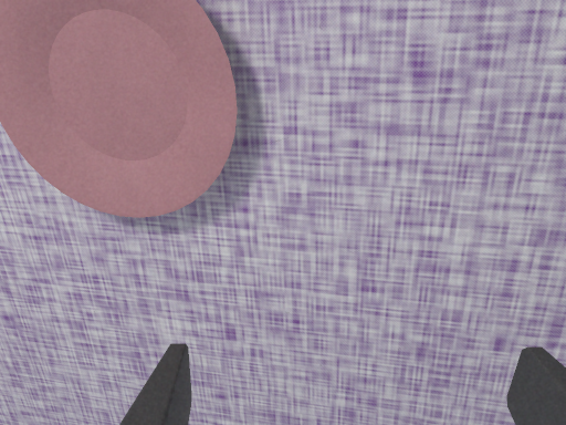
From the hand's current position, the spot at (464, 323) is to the right.
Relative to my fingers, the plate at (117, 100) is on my left.
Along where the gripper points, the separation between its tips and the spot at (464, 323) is 23.2 cm.
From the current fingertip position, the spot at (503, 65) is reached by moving 12.5 cm to the right, 1.7 cm up and 23.3 cm forward.
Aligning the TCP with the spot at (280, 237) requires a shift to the left.
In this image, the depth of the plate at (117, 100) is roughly 36.5 cm.
